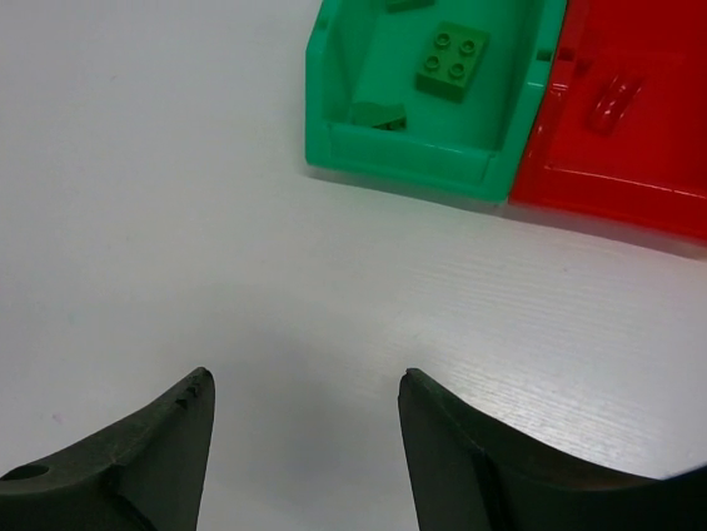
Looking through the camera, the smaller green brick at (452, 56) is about 302 mm away.
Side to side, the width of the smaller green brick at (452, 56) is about 33 mm.
